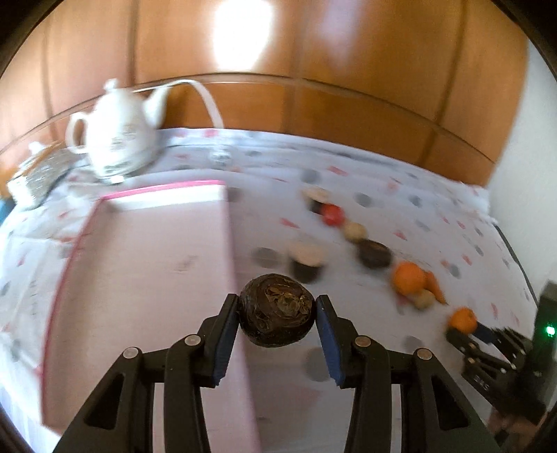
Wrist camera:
Compute the depth of the white teapot located at (x=117, y=141) in camera coordinates.
Options: 171mm | 76mm | 258mm | 114mm
258mm
Roughly how far is the dark brown wrinkled fruit located at (x=277, y=310) from the white teapot located at (x=117, y=141) in the actual scene?
Options: 374mm | 547mm
374mm
Please identify which of the pink tray located at (x=146, y=265) and the surface at (x=300, y=385) is nearest the camera.
Options: the surface at (x=300, y=385) | the pink tray located at (x=146, y=265)
the surface at (x=300, y=385)
Depth check: which is nearer the camera, the surface at (x=156, y=346) or the dark brown wrinkled fruit located at (x=277, y=310)?
Options: the surface at (x=156, y=346) | the dark brown wrinkled fruit located at (x=277, y=310)
the dark brown wrinkled fruit located at (x=277, y=310)
What's the camera depth reading for the surface at (x=374, y=260)?
Options: 89mm | 221mm | 140mm
221mm
